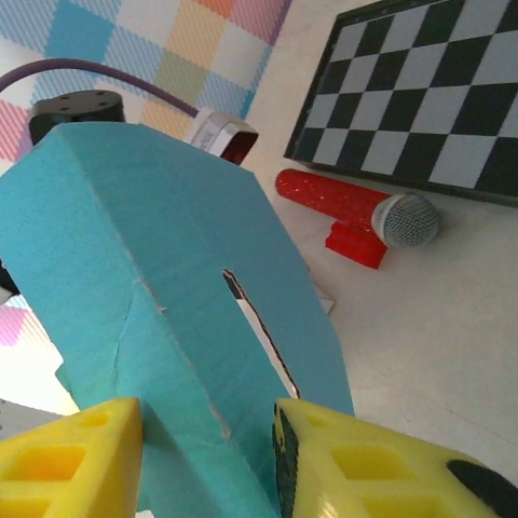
Someone directly in front of the camera, looking back at it, wants to face the paper box seen at (132, 236). Should they turn right or left? Return JSON. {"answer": "right"}
Swinging the camera left or right: which one points it more away from the checkerboard seen at (428, 96)? Return JSON. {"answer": "left"}
If the paper box seen at (132, 236) were slid straight up to the top edge of the photo, would it still be in the right half? Return JSON. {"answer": "no"}
